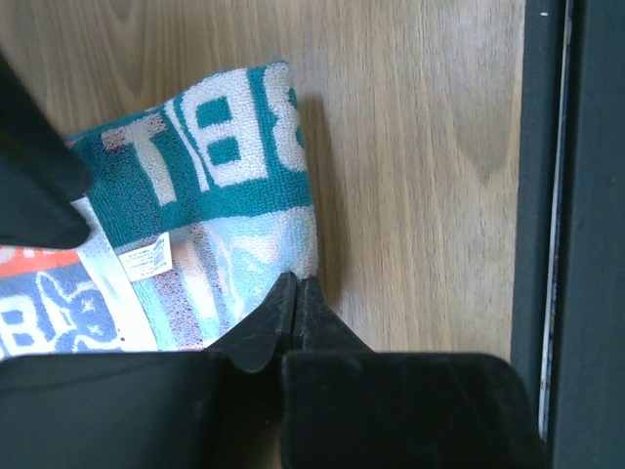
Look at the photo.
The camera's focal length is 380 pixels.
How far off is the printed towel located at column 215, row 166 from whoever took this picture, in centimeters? 16.4 cm
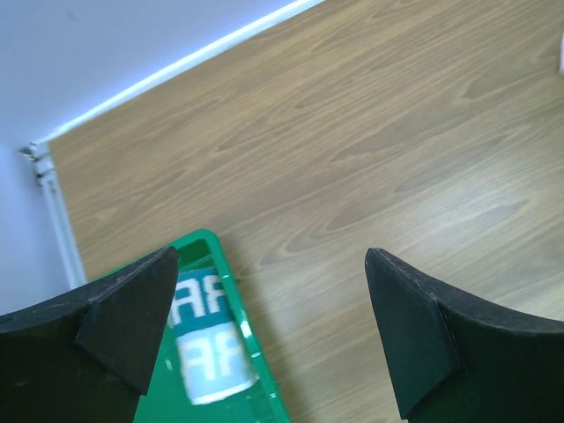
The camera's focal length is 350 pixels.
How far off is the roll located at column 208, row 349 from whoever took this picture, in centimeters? 34.2 cm
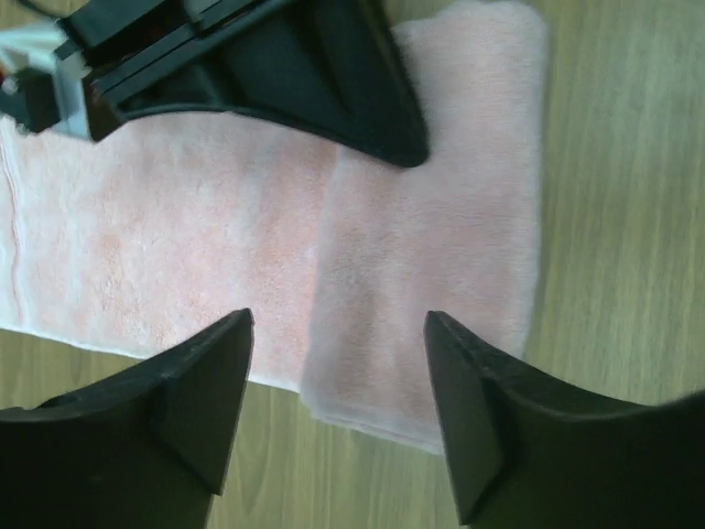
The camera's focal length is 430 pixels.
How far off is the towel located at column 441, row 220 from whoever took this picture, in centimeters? 18.8 cm
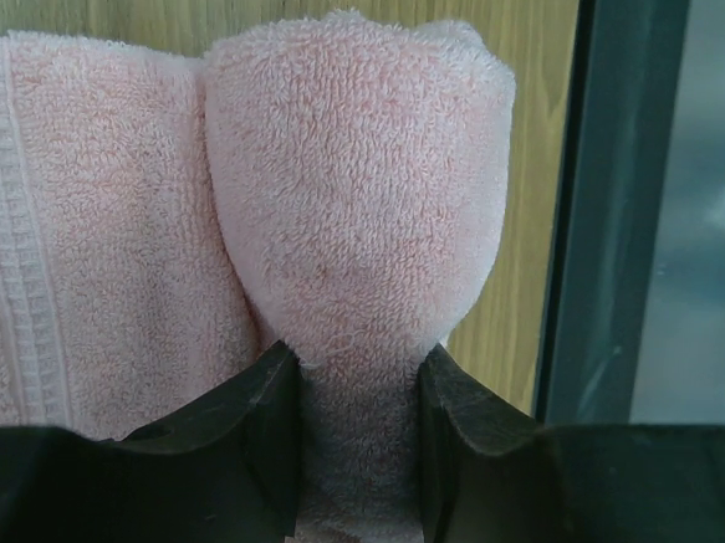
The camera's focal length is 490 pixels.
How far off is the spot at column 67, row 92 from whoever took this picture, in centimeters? 11.9 cm
